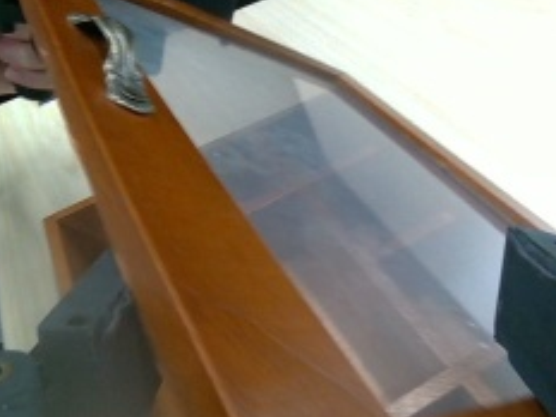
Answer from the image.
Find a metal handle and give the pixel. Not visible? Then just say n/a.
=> (118, 63)
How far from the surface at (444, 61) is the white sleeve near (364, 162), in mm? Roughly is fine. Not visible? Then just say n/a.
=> n/a
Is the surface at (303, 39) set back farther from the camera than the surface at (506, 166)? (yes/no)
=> yes
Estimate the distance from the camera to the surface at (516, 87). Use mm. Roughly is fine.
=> 390 millimetres
